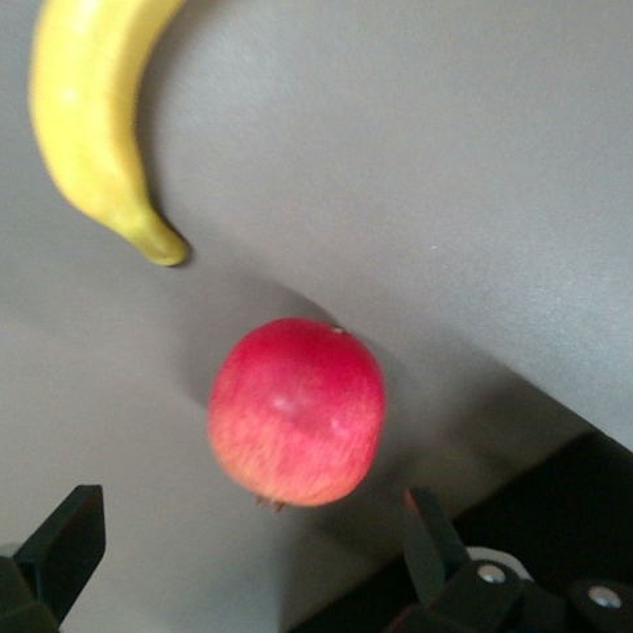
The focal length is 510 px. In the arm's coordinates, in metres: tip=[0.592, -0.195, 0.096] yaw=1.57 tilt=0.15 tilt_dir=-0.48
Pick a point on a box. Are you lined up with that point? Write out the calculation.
Box: at (612, 529)
Where the gripper would land: (264, 469)
Gap right in the picture ≈ 0.135 m
Gap up in the picture ≈ -0.028 m
Picture right, in the arm's axes = (cos(yaw), sin(yaw)) = (cos(1.57), sin(1.57)) = (0.001, 1.000)
Picture up, in the arm's axes = (-sin(yaw), cos(yaw)) = (-1.000, 0.001)
Move = gap right · picture right + gap up · picture up = 0.135 · (0.001, 1.000) + (-0.028) · (-1.000, 0.001) = (0.028, 0.135) m
New position = tip + move = (0.592, -0.195) + (0.028, 0.135) = (0.620, -0.060) m
Distance to move = √(0.028² + 0.135²) = 0.138 m
Lined up (within 0.02 m)? 0.138 ≥ 0.02, so no
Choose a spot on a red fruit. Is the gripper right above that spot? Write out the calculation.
Red fruit: at (297, 412)
Where the gripper would land: (264, 469)
Gap right in the picture ≈ 0.013 m
Gap up in the picture ≈ 0.023 m
Picture right, in the arm's axes = (cos(yaw), sin(yaw)) = (cos(1.57), sin(1.57)) = (0.001, 1.000)
Picture up, in the arm's axes = (-sin(yaw), cos(yaw)) = (-1.000, 0.001)
Move = gap right · picture right + gap up · picture up = 0.013 · (0.001, 1.000) + 0.023 · (-1.000, 0.001) = (-0.023, 0.013) m
New position = tip + move = (0.592, -0.195) + (-0.023, 0.013) = (0.569, -0.182) m
Distance to move = √((-0.023)² + 0.013²) = 0.026 m
Lined up (within 0.02 m)? 0.026 ≥ 0.02, so no
